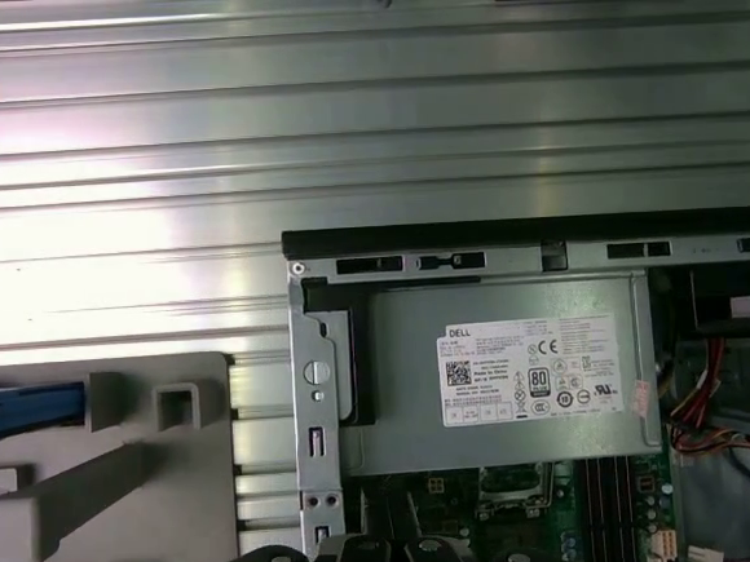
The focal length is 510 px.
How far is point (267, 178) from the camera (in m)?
0.38
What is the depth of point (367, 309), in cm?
21.0
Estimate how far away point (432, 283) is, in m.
0.21
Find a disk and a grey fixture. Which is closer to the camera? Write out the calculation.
Disk: at (4, 414), depth ≈ 25.2 cm
Grey fixture: at (133, 479), depth ≈ 34.3 cm
Comparison: 25.2 < 34.3
Closer to the camera: disk
